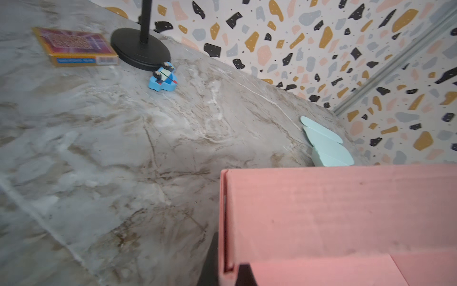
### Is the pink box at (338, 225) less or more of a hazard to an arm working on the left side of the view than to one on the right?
Less

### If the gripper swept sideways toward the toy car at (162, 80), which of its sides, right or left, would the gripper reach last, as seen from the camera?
Left

